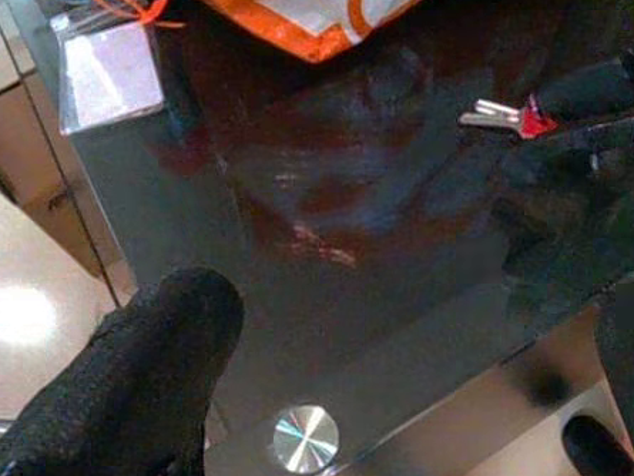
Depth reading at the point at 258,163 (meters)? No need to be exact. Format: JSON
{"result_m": 0.35}
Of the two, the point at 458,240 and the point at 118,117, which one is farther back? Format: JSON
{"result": "point at 118,117"}
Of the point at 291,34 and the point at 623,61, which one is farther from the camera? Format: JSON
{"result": "point at 291,34"}
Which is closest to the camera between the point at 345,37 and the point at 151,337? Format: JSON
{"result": "point at 151,337"}
